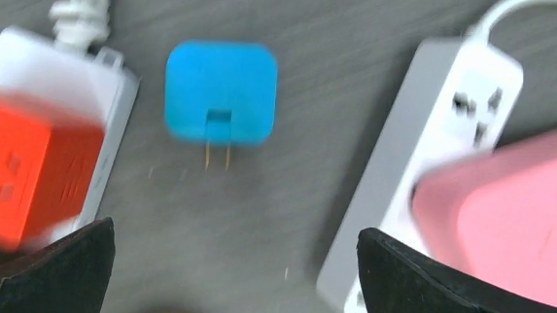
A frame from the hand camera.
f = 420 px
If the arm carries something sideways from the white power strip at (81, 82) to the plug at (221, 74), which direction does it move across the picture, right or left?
right

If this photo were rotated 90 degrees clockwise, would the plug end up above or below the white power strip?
below

